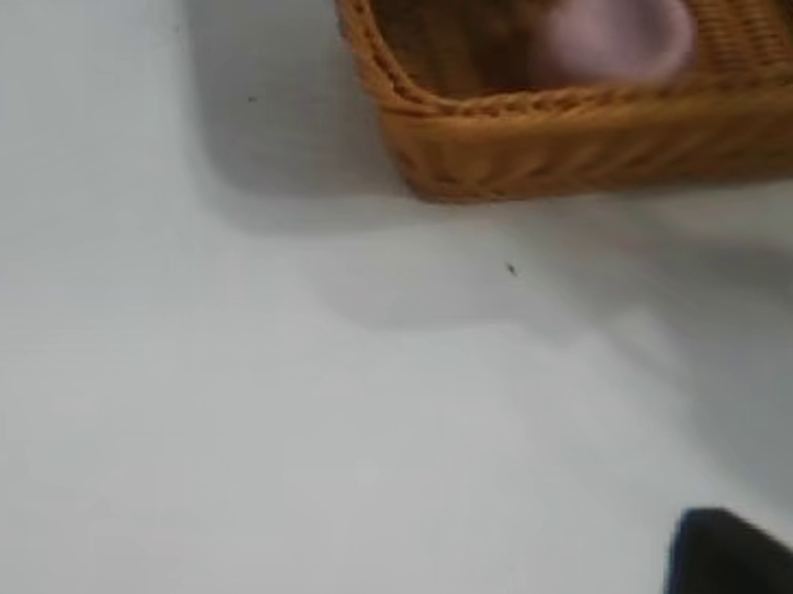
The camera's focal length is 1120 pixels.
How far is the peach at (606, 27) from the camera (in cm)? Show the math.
Physical span ≈ 5.6 cm
Opposite edges: (543, 27), (692, 27)
Span in the image = 692 - 543 = 149 px
Depth = focal length · physical span / span in the image = 1120 · 5.6 / 149 = 42.1 cm
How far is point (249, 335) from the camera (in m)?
0.40
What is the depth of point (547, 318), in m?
0.41
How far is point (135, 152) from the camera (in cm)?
45.6
